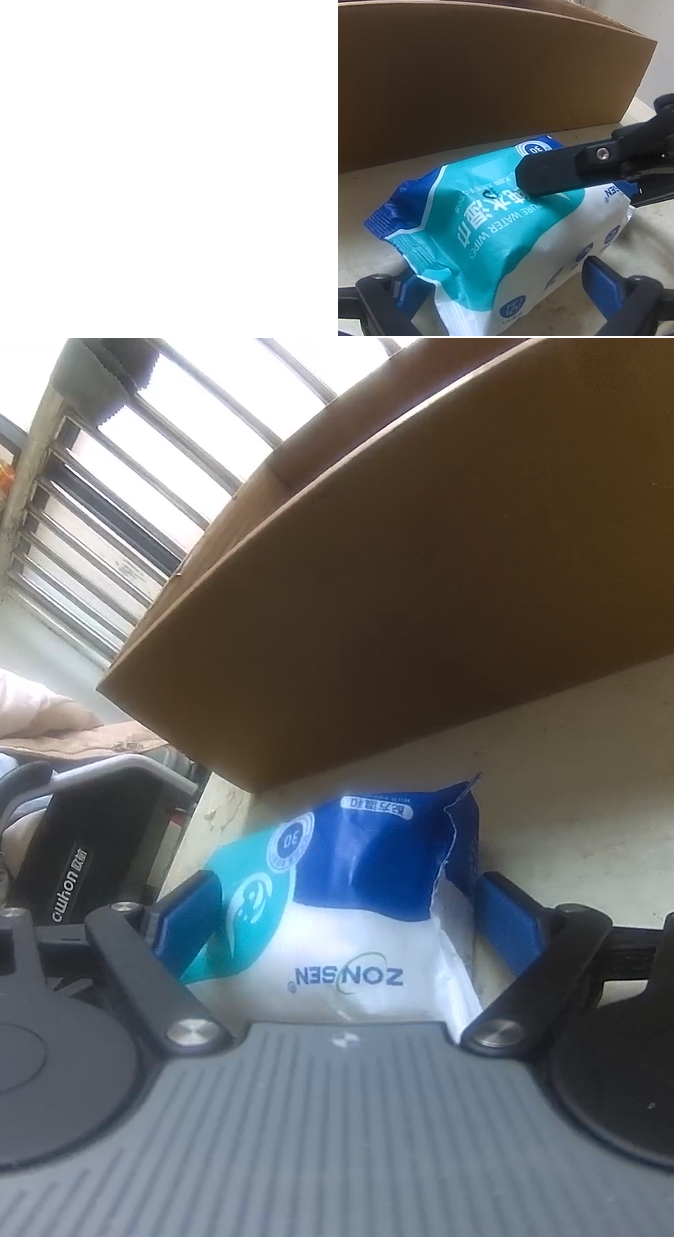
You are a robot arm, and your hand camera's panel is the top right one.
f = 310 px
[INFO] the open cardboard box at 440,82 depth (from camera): 22.1 cm
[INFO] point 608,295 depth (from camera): 10.6 cm
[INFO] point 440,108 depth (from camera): 23.4 cm
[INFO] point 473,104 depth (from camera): 24.9 cm
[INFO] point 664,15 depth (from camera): 71.3 cm
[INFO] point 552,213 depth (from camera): 12.8 cm
